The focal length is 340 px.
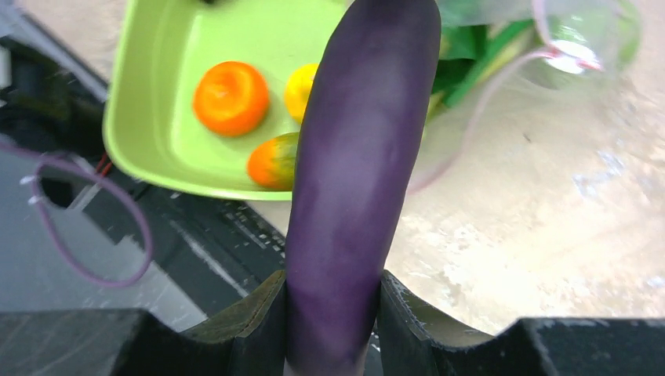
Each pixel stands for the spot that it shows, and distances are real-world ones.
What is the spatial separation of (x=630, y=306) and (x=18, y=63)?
0.623 meters

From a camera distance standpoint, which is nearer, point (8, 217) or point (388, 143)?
point (388, 143)

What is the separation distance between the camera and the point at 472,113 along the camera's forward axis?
1.263ft

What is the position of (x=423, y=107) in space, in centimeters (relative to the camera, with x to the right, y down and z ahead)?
(3.1, -3.1, 12.4)

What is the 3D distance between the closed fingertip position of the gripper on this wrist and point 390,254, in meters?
0.238

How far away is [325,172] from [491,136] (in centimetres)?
32.0

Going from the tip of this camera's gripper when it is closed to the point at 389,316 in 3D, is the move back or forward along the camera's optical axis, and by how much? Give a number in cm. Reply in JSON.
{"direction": "back", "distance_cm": 4.6}

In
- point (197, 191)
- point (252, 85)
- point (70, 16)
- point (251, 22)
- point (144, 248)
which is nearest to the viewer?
point (197, 191)

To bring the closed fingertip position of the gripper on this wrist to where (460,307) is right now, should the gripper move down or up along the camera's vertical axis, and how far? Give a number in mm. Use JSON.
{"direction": "down", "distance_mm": 86}

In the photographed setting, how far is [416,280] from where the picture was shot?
36.7 centimetres

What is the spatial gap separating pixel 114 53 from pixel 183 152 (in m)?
0.182

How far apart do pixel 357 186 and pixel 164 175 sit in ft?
1.026

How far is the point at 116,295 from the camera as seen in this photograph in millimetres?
398

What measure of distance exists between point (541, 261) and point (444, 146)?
0.518ft

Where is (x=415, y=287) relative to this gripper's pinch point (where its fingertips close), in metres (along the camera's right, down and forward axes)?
(0.085, 0.067, 0.219)

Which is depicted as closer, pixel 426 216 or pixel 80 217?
pixel 426 216

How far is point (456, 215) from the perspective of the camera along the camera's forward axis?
0.371m

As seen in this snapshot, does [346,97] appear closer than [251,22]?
Yes

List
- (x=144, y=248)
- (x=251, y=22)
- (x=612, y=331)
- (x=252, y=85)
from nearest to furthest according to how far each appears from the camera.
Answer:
(x=612, y=331)
(x=252, y=85)
(x=144, y=248)
(x=251, y=22)

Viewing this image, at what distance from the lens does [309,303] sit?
119mm

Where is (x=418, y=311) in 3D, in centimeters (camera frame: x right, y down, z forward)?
(2.2, 3.3, 9.3)

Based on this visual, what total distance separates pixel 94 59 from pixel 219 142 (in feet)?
0.737

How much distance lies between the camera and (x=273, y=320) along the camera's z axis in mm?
97

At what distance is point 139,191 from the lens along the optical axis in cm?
41.2

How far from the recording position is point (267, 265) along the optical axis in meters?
0.385

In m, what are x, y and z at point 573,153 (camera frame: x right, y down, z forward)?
(0.255, -0.042, 0.365)

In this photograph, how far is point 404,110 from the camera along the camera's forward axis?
0.382ft
